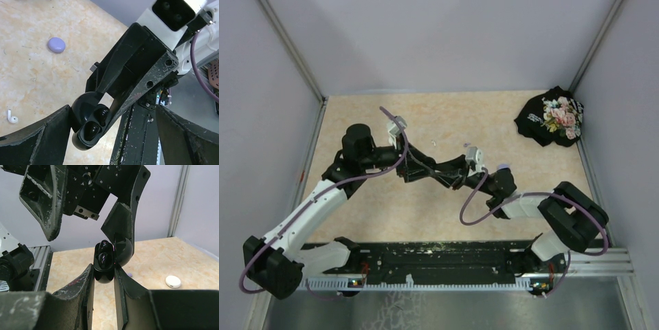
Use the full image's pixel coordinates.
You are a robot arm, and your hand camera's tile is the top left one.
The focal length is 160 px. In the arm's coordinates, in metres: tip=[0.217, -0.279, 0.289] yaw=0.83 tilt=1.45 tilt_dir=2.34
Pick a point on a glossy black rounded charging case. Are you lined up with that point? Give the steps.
Glossy black rounded charging case: pixel (87, 131)
Where the gripper would land if it went straight down: (109, 112)
Offset right in the image ~ -0.022 m
Offset up in the image ~ -0.022 m
Image right, in the arm's axes = (cos(yaw), sin(yaw)) = (cos(0.83), sin(0.83)) = (0.675, 0.738)
Image up, in the arm's axes = (-sin(yaw), cos(yaw)) = (-0.738, 0.675)
Move = offset right * image right + offset up * image up = -0.022 * (0.675, 0.738) + (-0.022) * (-0.738, 0.675) = (0.001, -0.031) m
New position = tip + move = (0.217, -0.279) + (0.001, -0.031) = (0.218, -0.310) m
Distance to move = sqrt(0.001**2 + (-0.031)**2) = 0.031 m
Lined up (within 0.02 m)? 0.031 >= 0.02, so no
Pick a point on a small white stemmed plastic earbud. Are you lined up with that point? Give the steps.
Small white stemmed plastic earbud: pixel (13, 118)
Where the gripper would land if it went straight down: (109, 112)
Offset right in the image ~ -0.120 m
Offset up in the image ~ 0.060 m (as if seen from straight overhead; perspective puts the point's pixel below the landing spot)
Image right, in the arm's axes = (cos(yaw), sin(yaw)) = (cos(0.83), sin(0.83)) = (0.675, 0.738)
Image up, in the arm's axes = (-sin(yaw), cos(yaw)) = (-0.738, 0.675)
Move = offset right * image right + offset up * image up = -0.120 * (0.675, 0.738) + 0.060 * (-0.738, 0.675) = (-0.125, -0.048) m
New position = tip + move = (0.217, -0.279) + (-0.125, -0.048) = (0.092, -0.327) m
Distance to move = sqrt((-0.125)**2 + (-0.048)**2) = 0.134 m
Lined up (within 0.02 m)? 0.134 >= 0.02, so no
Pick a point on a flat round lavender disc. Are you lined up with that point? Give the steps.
Flat round lavender disc: pixel (56, 45)
Where the gripper would land if it went straight down: (109, 112)
Offset right in the image ~ -0.074 m
Offset up in the image ~ 0.288 m
Image right, in the arm's axes = (cos(yaw), sin(yaw)) = (cos(0.83), sin(0.83)) = (0.675, 0.738)
Image up, in the arm's axes = (-sin(yaw), cos(yaw)) = (-0.738, 0.675)
Move = offset right * image right + offset up * image up = -0.074 * (0.675, 0.738) + 0.288 * (-0.738, 0.675) = (-0.262, 0.140) m
New position = tip + move = (0.217, -0.279) + (-0.262, 0.140) = (-0.045, -0.139) m
Distance to move = sqrt((-0.262)**2 + 0.140**2) = 0.297 m
Lined up (within 0.02 m)? 0.297 >= 0.02, so no
